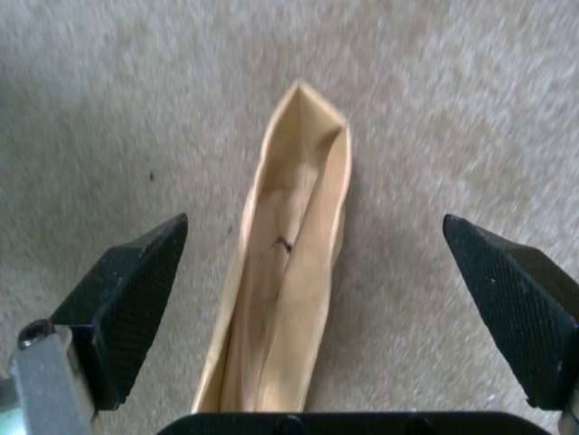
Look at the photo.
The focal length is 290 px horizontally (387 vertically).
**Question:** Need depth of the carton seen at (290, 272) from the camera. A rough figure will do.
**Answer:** Approximately 19 centimetres.

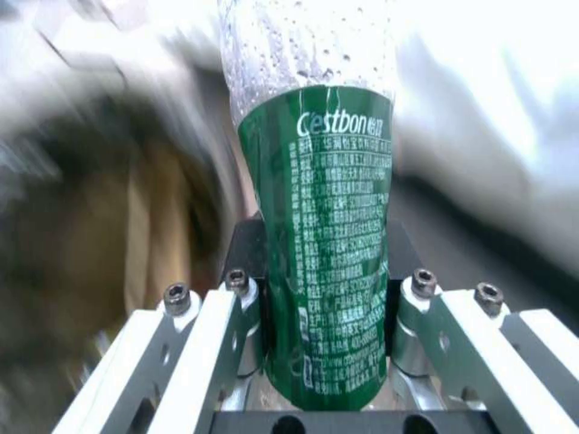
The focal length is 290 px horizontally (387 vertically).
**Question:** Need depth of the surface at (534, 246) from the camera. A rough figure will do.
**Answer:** Approximately 38 centimetres.

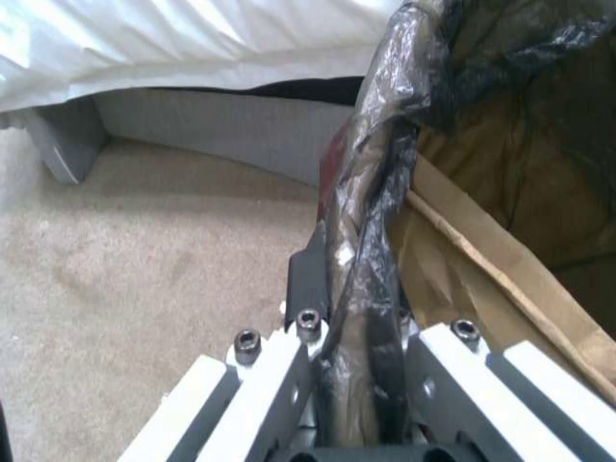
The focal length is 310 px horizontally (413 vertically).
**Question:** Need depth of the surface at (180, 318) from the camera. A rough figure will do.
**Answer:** Approximately 56 centimetres.

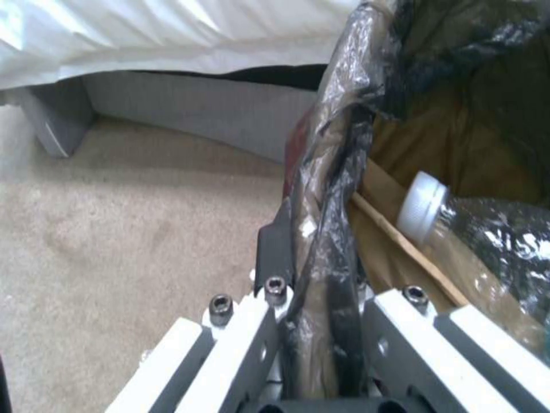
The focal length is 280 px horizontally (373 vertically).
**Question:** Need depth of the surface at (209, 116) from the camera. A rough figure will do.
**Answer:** Approximately 71 centimetres.

